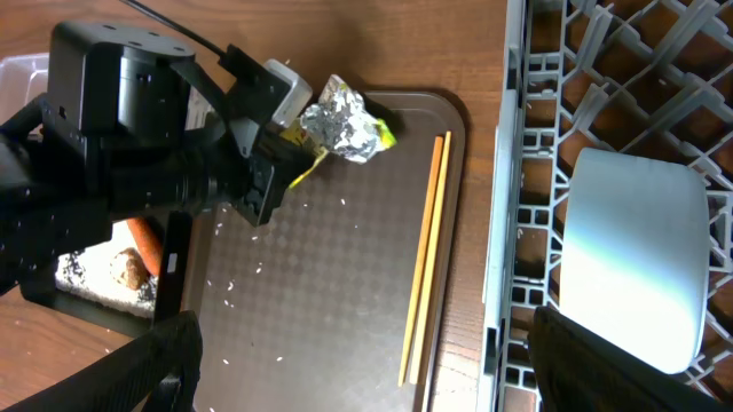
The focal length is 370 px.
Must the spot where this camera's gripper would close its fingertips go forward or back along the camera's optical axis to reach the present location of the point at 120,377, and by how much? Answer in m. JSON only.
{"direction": "back", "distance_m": 0.032}

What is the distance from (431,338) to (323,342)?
11.5cm

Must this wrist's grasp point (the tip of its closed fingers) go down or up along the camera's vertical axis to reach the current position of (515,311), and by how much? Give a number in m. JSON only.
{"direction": "down", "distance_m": 0.056}

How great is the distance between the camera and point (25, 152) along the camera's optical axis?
0.714 feet

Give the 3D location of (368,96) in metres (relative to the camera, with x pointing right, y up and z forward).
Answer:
(0.006, 0.114, 0.395)

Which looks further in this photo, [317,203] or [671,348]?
[317,203]

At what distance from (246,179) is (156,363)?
0.834 feet

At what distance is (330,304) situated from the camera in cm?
38.9

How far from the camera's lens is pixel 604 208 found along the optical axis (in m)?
0.16

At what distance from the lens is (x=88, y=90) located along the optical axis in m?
0.20

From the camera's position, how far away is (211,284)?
1.475 ft

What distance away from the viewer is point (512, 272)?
29.9cm

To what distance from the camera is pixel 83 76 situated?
0.638ft

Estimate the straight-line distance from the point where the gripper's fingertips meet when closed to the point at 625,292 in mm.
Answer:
126

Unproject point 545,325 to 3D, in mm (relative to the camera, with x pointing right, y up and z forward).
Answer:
(41, -27, 83)

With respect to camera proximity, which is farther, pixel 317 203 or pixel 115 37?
pixel 317 203

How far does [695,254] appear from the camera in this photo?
0.480 ft

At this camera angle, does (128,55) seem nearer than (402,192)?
Yes

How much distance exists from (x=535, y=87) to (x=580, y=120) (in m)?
0.06

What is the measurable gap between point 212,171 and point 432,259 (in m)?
0.21

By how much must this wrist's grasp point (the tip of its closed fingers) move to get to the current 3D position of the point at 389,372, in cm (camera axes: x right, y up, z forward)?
(2.6, -12.9, 26.5)

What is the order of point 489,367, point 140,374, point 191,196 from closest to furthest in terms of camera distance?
1. point 140,374
2. point 489,367
3. point 191,196

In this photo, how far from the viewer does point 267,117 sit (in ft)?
0.96

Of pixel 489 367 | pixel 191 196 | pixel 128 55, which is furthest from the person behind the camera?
pixel 191 196

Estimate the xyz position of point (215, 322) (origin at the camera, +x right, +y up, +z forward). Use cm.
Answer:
(-17.5, -14.1, 44.1)

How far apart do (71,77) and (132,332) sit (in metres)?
0.39

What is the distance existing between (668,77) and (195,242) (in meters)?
0.51
